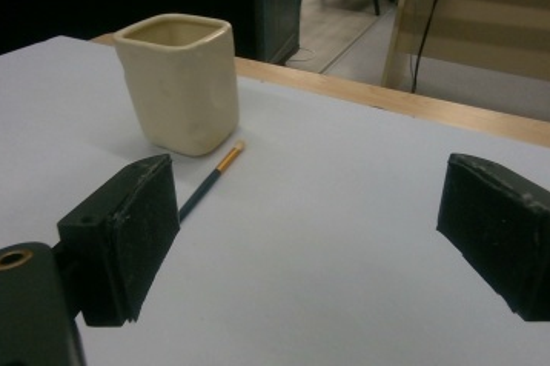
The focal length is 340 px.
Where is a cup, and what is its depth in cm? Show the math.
Pixel: (195, 86)
Endpoints: (128, 90), (235, 79)
Size in pixels = sqrt((235 - 128)^2 + (90 - 79)^2) = 108 px
Physical size ≈ 9.6 cm
Depth = focal length * physical size / size in pixels = 340 * 9.6 / 108 = 30.2 cm
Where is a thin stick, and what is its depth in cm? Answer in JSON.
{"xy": [238, 146], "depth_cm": 33.3}
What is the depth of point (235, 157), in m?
0.327
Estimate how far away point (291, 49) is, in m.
2.273
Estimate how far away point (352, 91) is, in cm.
48.2
